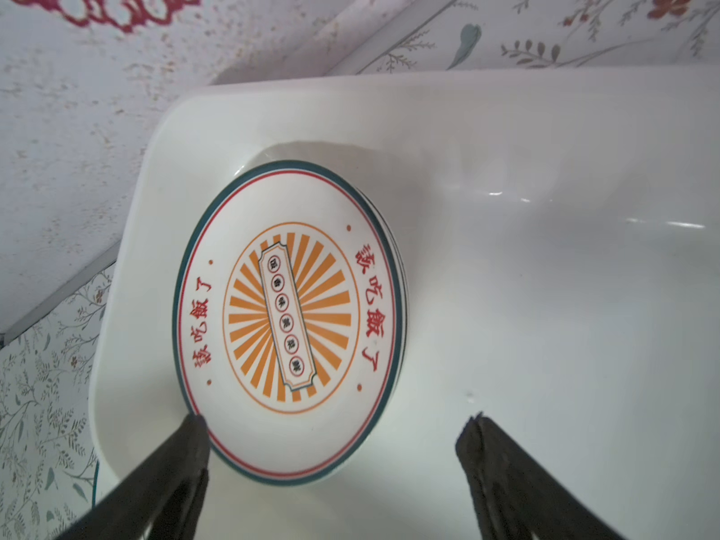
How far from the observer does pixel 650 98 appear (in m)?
0.10

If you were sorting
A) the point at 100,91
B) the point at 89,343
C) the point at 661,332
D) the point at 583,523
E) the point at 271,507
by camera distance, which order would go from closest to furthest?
the point at 583,523 < the point at 661,332 < the point at 271,507 < the point at 100,91 < the point at 89,343

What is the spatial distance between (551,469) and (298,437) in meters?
0.13

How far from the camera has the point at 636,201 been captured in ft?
0.48

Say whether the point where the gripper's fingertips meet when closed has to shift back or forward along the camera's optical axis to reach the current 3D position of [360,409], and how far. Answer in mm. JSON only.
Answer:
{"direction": "forward", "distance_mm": 62}

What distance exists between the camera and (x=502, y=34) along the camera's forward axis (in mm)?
183

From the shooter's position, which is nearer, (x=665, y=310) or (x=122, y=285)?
(x=665, y=310)

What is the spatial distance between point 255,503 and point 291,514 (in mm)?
25

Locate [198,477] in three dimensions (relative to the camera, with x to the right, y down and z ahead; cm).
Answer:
(-4.8, 5.7, 8.7)

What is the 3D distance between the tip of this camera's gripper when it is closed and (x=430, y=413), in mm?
97

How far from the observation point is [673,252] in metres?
0.14

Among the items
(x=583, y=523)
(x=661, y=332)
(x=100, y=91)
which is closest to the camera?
(x=583, y=523)

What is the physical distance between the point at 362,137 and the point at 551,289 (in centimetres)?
12.9

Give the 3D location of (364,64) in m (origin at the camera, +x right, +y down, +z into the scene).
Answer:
(0.003, -0.151, 0.235)

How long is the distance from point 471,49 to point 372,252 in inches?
5.46

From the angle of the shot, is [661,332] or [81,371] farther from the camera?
[81,371]

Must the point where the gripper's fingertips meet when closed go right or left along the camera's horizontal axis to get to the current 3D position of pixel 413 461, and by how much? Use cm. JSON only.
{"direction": "right", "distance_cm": 3.6}

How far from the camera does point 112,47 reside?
201 millimetres

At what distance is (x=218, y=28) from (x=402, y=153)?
168 millimetres

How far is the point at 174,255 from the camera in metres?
0.23

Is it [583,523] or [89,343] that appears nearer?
[583,523]

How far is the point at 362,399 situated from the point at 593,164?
15.0cm

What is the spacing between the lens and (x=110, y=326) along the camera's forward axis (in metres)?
0.21

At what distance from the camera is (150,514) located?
66 mm

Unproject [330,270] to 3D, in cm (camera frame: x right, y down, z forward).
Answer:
(-1.7, 0.0, 17.3)

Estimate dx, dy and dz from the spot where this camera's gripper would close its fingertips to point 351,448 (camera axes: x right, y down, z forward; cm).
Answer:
(0.1, 3.6, 5.9)

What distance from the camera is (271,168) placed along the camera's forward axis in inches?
7.52
